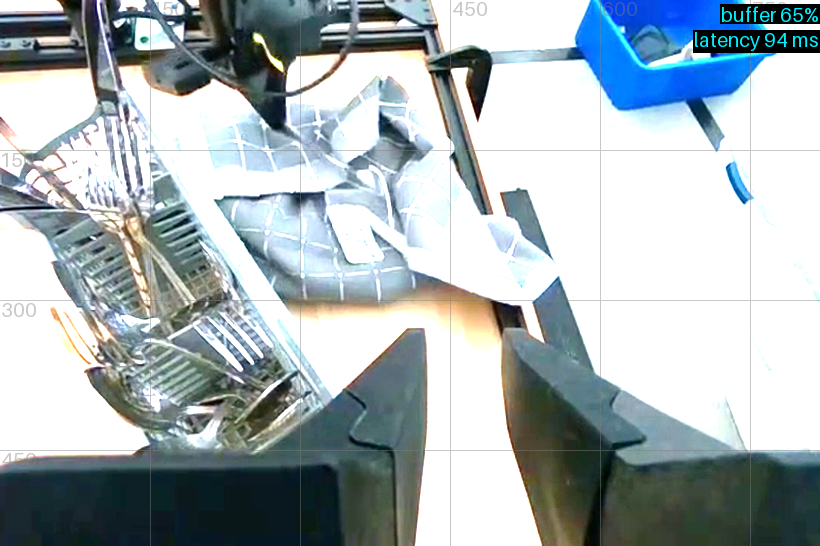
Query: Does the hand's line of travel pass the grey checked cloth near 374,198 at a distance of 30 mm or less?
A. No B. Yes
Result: A
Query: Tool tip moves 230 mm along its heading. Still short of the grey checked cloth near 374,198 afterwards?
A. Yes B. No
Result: A
